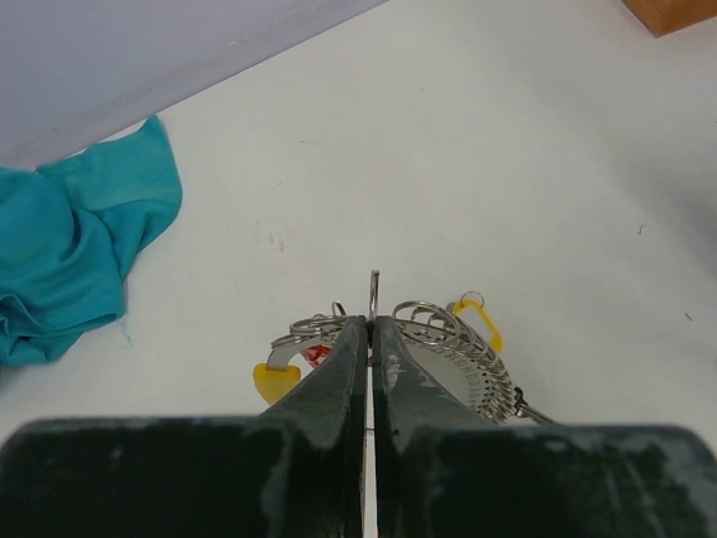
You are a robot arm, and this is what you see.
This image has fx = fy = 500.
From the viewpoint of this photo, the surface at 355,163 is 46.8 centimetres away.
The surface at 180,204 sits 49.9 centimetres from the camera.
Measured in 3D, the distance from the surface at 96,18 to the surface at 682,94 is 55.9 centimetres.
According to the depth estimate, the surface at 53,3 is 47.2 centimetres from the camera.
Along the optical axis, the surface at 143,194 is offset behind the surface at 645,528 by 47.6 centimetres.
